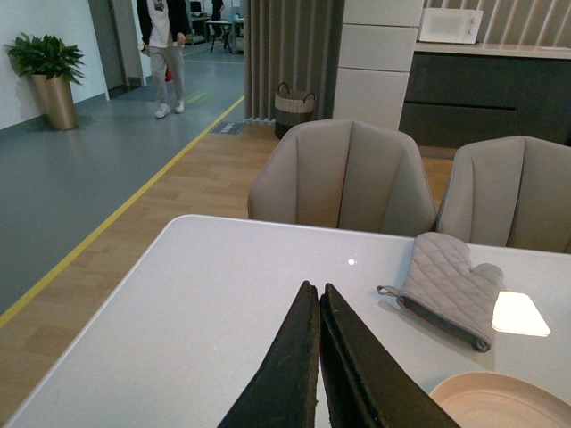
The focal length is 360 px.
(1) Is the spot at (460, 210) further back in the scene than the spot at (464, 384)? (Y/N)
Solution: Y
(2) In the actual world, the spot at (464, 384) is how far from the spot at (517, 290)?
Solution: The Euclidean distance from the spot at (464, 384) to the spot at (517, 290) measures 28.6 cm.
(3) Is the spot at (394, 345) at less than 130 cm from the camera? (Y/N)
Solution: Y
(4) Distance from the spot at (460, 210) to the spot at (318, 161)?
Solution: In the real scene, the spot at (318, 161) and the spot at (460, 210) are separated by 35.9 cm, point to point.
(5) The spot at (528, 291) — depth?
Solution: The spot at (528, 291) appears at a camera distance of 63.8 cm.
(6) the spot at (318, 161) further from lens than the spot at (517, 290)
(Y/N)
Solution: Y
